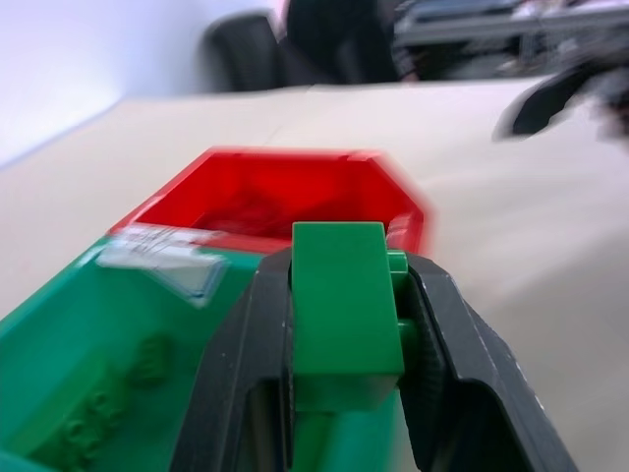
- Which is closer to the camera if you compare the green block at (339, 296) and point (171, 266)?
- The green block at (339, 296) is closer to the camera.
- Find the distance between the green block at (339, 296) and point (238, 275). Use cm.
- 13.0 centimetres or so.
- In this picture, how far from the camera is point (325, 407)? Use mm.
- 79 millimetres, roughly.
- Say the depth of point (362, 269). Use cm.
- That's 7.6 centimetres.
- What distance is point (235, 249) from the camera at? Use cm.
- It's about 20.2 centimetres away.
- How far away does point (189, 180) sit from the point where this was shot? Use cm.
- It's roughly 28.0 centimetres from the lens.
